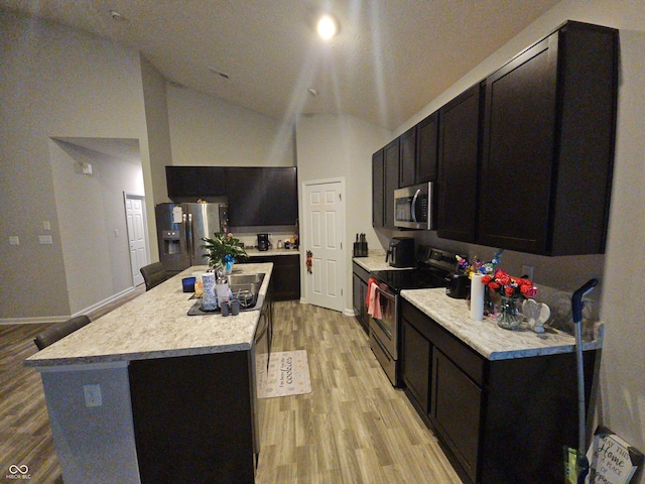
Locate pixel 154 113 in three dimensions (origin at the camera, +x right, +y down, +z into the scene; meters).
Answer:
(-2.57, -1.97, 4.15)

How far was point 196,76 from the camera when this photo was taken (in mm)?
4086

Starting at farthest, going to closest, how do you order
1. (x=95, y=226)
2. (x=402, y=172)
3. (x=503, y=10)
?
(x=95, y=226) > (x=402, y=172) > (x=503, y=10)

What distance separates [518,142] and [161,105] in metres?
5.06

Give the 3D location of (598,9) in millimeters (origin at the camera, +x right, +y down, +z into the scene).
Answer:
(1301, -1096, 1277)

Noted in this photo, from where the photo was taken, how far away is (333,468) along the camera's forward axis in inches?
64.2

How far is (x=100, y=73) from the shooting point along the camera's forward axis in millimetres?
3703

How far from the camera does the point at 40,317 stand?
396 centimetres

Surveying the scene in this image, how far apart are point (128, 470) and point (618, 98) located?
2.94 meters

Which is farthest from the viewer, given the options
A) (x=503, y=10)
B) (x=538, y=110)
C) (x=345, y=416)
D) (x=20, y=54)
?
(x=20, y=54)

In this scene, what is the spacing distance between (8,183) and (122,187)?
1.70 meters

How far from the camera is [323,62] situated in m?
2.75

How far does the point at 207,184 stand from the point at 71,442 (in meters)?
3.87

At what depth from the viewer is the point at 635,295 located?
1176mm

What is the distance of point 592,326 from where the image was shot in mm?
1327

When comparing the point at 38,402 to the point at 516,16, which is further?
the point at 38,402

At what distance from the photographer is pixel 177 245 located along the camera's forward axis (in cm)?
414

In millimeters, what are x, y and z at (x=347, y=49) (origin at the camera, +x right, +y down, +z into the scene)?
(222, -1726, 2434)

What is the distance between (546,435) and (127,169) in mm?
7060

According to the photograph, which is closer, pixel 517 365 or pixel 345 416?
pixel 517 365

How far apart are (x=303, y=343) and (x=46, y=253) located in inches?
154

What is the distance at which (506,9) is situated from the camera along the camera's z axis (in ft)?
5.29

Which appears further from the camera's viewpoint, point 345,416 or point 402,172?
point 402,172
